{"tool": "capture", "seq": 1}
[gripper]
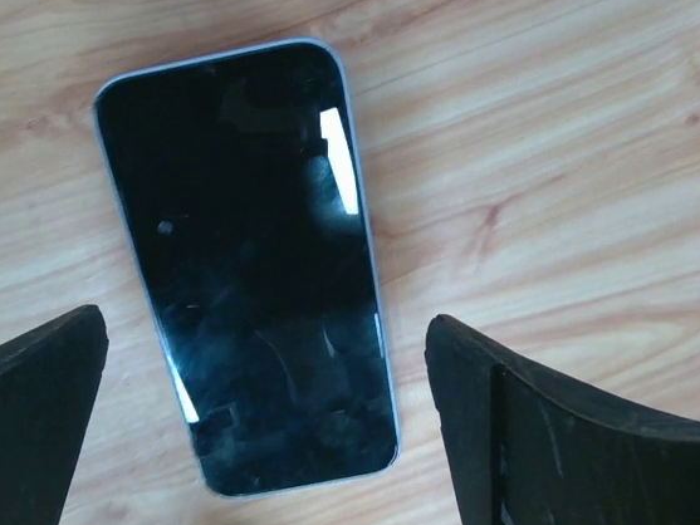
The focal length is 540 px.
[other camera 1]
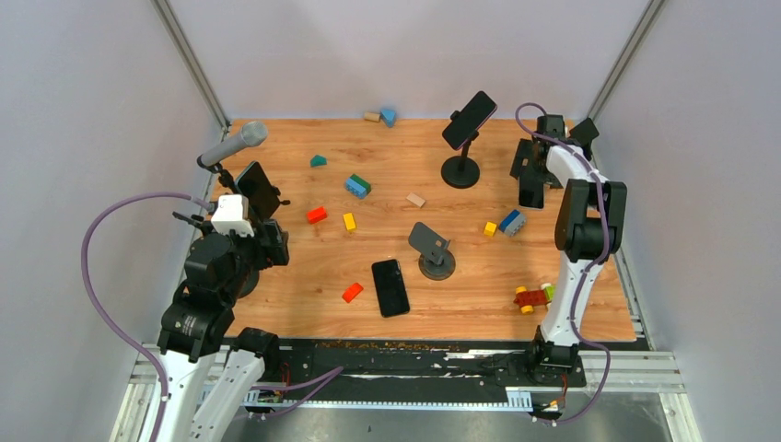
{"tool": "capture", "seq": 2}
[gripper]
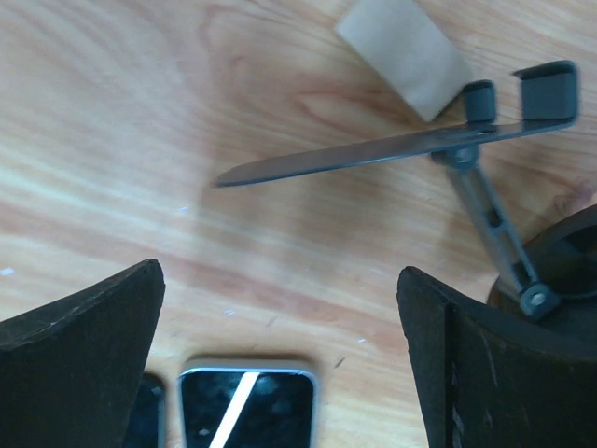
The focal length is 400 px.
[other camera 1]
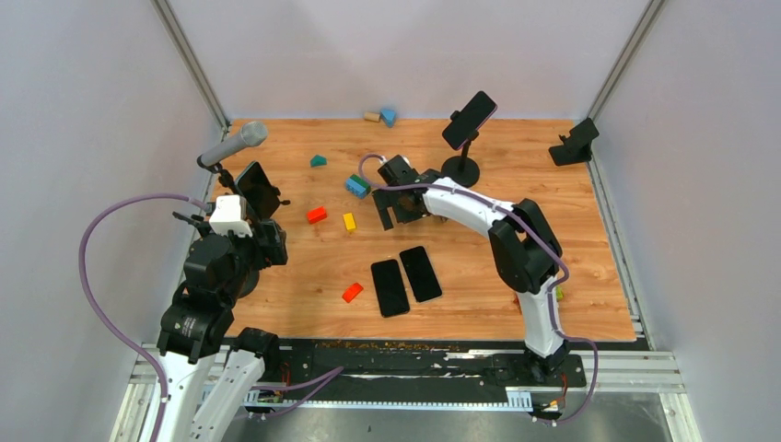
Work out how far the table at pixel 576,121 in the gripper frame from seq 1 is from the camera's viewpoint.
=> 6.8 inches
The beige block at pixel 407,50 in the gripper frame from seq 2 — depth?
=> 5.7 inches
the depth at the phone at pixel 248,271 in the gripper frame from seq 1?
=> 6.5 inches
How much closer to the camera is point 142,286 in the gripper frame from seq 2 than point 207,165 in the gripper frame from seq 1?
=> 0.9 inches
